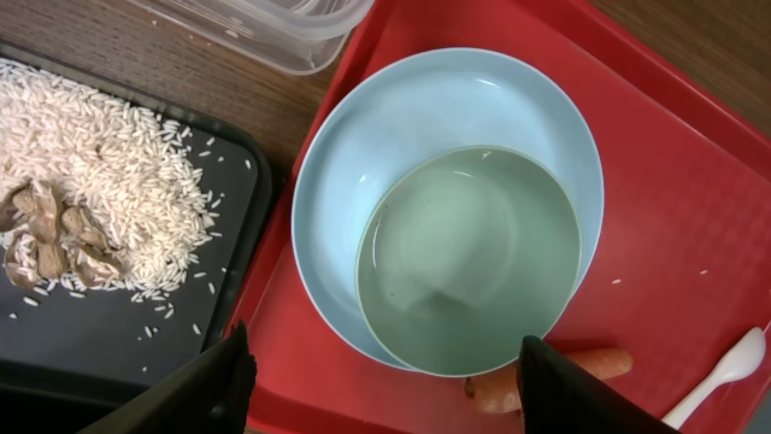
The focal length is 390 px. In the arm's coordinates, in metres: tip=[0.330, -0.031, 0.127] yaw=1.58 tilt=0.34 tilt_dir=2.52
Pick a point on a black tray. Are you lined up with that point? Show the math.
Black tray: pixel (98, 379)
Going straight down, the gripper lands at: (337, 234)
Gap right in the picture ≈ -0.134 m
Gap up in the picture ≈ -0.078 m
Picture right, in the arm's axes = (cos(yaw), sin(yaw)) = (cos(1.58), sin(1.58)) = (-0.009, 1.000)
Picture up, in the arm's axes = (-sin(yaw), cos(yaw)) = (-1.000, -0.009)
Move = gap right · picture right + gap up · picture up = -0.134 · (-0.009, 1.000) + (-0.078) · (-1.000, -0.009) = (0.079, -0.133) m
Target = tip + move = (0.330, -0.031) + (0.079, -0.133) = (0.409, -0.164) m
Distance to move = √(0.079² + (-0.133)²) = 0.155 m
Lined up (within 0.02 m)? 0.155 ≥ 0.02, so no
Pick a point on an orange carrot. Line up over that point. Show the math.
Orange carrot: pixel (490, 387)
Going straight down, the gripper lands at: (337, 234)
Gap right in the picture ≈ 0.088 m
Gap up in the picture ≈ -0.092 m
Picture right, in the arm's axes = (cos(yaw), sin(yaw)) = (cos(1.58), sin(1.58)) = (-0.009, 1.000)
Picture up, in the arm's axes = (-sin(yaw), cos(yaw)) = (-1.000, -0.009)
Move = gap right · picture right + gap up · picture up = 0.088 · (-0.009, 1.000) + (-0.092) · (-1.000, -0.009) = (0.091, 0.089) m
Target = tip + move = (0.330, -0.031) + (0.091, 0.089) = (0.421, 0.058) m
Distance to move = √(0.091² + 0.089²) = 0.127 m
Lined up before moving (within 0.02 m)? 0.127 ≥ 0.02, so no
